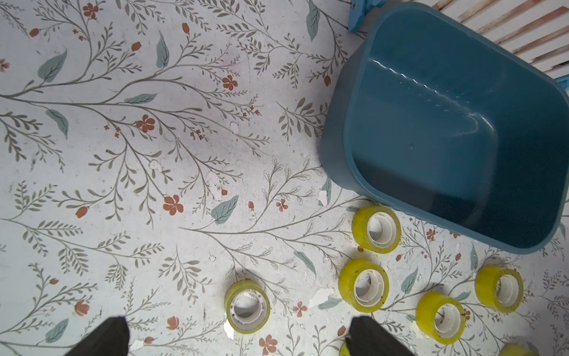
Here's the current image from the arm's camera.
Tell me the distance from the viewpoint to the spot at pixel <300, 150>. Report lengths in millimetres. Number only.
271
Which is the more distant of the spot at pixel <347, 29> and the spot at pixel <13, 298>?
spot at pixel <347, 29>
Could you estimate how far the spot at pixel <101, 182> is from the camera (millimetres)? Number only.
202
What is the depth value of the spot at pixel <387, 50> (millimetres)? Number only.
293
